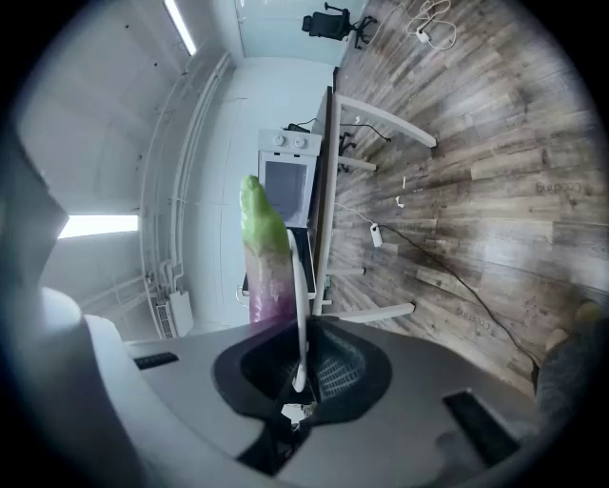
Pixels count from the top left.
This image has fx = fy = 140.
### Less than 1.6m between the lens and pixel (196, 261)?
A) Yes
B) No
B

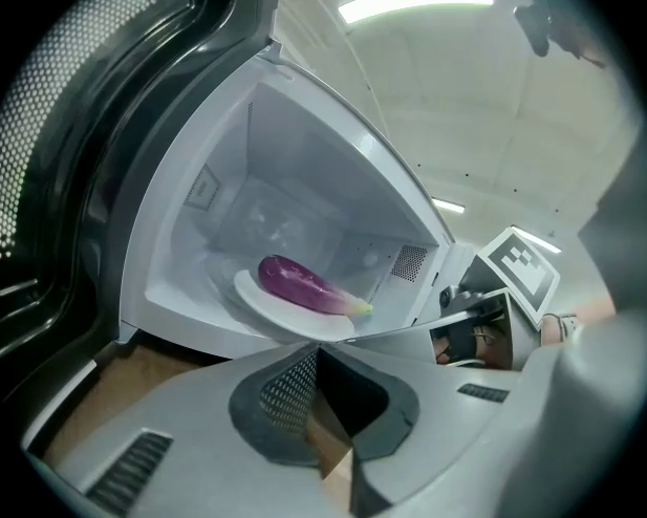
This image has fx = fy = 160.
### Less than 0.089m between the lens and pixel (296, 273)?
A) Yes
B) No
B

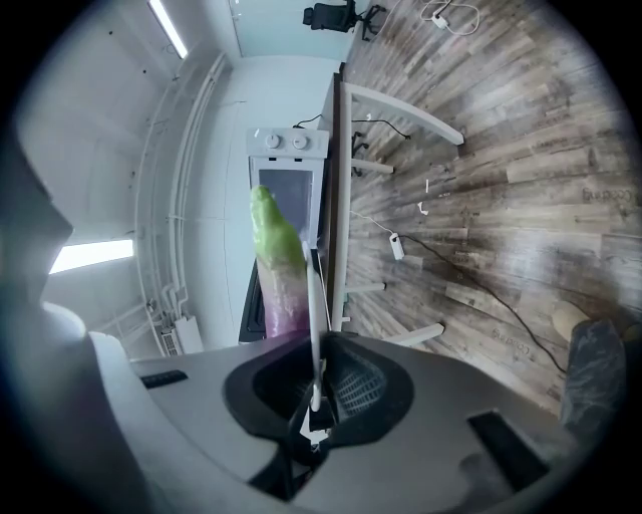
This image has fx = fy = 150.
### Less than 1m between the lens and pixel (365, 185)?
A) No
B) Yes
A

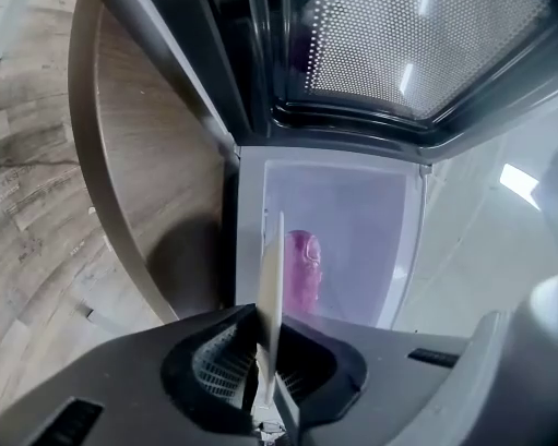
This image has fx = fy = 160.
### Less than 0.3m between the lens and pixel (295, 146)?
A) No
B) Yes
B

